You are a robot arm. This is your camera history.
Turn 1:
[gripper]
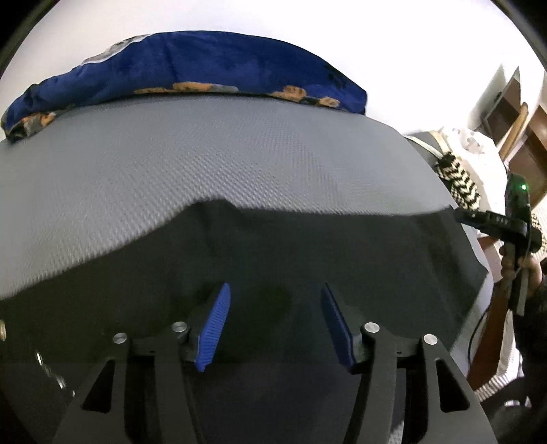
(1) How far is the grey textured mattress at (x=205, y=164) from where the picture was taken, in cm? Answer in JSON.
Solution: {"answer_cm": 19.6}
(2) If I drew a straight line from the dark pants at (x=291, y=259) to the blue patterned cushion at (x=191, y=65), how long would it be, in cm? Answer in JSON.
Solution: {"answer_cm": 30.3}
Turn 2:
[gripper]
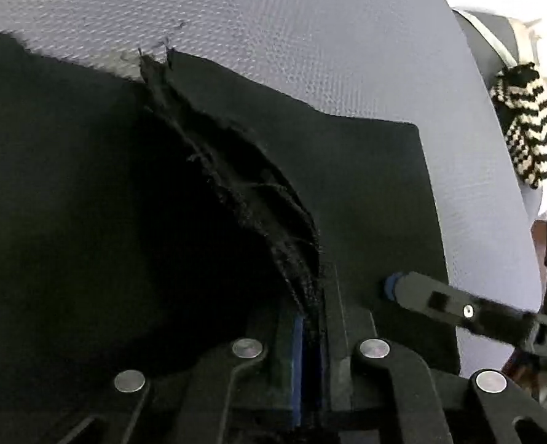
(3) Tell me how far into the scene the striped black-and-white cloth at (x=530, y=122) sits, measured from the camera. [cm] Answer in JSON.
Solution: {"answer_cm": 64.0}
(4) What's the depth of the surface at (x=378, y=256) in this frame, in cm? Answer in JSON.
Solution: {"answer_cm": 23.3}
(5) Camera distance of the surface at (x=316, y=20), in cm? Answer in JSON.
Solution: {"answer_cm": 27.9}
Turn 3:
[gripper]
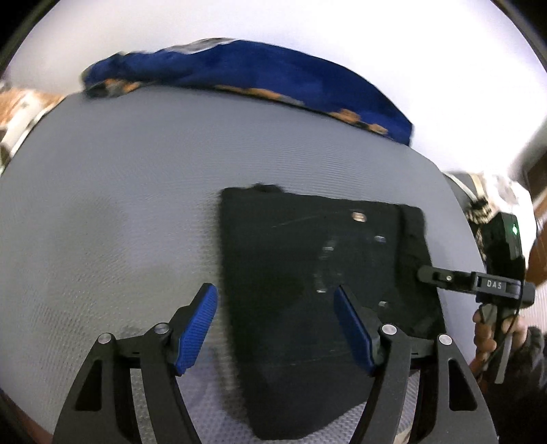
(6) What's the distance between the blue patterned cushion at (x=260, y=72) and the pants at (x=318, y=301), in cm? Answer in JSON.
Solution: {"answer_cm": 37.6}
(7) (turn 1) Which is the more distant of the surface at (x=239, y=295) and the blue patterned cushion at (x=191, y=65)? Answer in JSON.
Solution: {"answer": "blue patterned cushion at (x=191, y=65)"}
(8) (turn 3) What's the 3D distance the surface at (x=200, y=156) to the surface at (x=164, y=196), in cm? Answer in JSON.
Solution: {"answer_cm": 7.4}
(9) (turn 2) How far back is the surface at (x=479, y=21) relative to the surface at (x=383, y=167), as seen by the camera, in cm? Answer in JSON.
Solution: {"answer_cm": 40.4}
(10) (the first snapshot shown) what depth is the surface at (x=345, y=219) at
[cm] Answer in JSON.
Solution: {"answer_cm": 20.9}
